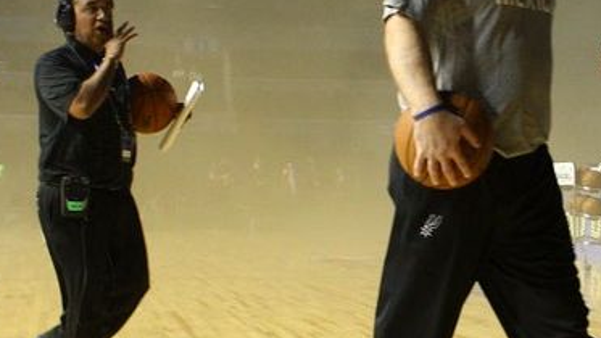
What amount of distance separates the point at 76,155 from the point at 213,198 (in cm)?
2207

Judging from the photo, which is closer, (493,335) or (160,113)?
(160,113)

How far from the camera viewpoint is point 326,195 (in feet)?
92.1

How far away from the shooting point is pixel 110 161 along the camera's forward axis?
4635 mm

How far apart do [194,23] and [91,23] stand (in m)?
25.5

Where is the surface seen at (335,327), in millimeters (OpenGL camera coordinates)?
(228, -1005, -8063)

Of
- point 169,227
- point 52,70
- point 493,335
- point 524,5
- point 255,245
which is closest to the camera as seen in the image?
point 524,5

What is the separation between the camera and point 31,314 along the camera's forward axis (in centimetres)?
881

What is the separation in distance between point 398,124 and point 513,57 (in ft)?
1.04

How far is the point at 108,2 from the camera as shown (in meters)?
4.84

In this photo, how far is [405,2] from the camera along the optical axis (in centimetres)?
292

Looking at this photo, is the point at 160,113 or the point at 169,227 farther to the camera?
the point at 169,227

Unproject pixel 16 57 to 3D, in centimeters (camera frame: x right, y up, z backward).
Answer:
(-654, 260, -2987)

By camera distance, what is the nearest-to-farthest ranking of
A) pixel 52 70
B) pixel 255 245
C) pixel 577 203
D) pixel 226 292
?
pixel 52 70 → pixel 226 292 → pixel 577 203 → pixel 255 245

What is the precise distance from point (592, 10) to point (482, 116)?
25.1 meters

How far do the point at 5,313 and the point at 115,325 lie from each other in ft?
14.7

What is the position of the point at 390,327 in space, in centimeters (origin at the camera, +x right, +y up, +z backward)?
(22, -38, -307)

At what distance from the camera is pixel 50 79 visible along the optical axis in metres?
4.58

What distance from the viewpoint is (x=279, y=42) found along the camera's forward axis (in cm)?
3007

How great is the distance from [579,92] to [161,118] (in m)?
24.0

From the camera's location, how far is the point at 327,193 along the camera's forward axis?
2812cm

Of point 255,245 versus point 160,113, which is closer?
point 160,113

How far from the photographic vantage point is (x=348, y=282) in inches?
464
